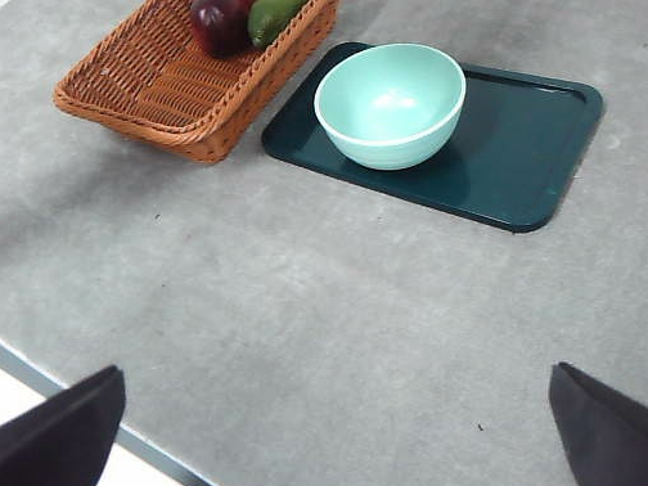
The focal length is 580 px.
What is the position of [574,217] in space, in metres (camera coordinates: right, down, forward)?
(0.183, -0.018, 0.423)

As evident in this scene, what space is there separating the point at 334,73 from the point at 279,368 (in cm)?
24.5

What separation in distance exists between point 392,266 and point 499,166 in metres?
0.123

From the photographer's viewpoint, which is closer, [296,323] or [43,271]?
[296,323]

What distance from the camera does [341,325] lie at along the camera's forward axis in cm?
40.9

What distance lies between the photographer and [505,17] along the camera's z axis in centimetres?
57.6

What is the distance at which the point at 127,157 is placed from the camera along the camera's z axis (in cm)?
56.5

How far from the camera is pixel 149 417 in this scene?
398 mm

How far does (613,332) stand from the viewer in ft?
1.203

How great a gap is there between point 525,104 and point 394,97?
0.368 ft

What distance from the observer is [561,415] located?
0.381 feet

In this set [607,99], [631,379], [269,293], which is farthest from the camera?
[607,99]

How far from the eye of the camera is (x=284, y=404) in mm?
383

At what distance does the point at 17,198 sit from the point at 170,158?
15.2 cm

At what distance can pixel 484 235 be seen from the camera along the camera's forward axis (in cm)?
43.0

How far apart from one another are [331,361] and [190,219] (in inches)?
7.43

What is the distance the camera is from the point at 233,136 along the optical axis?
53.3cm

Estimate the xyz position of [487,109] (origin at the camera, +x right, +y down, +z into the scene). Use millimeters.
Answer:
(143, -116, 503)

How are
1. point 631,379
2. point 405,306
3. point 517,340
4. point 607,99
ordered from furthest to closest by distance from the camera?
point 607,99 > point 405,306 > point 517,340 > point 631,379

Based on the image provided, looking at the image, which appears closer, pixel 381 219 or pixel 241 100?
pixel 381 219

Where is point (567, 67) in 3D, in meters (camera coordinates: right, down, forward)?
(0.218, -0.157, 0.517)

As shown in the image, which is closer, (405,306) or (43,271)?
(405,306)

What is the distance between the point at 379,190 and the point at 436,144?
0.062 metres
